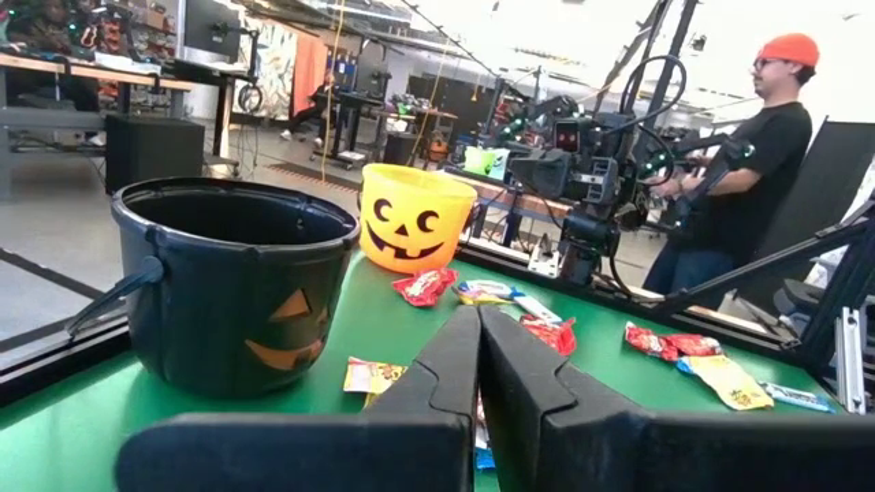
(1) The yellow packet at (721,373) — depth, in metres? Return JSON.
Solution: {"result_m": 0.561}
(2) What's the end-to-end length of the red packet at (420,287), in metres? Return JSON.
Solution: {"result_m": 0.077}
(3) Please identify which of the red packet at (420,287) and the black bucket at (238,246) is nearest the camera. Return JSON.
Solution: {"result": "black bucket"}
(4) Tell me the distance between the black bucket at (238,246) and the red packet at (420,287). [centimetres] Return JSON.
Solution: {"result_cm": 32.9}
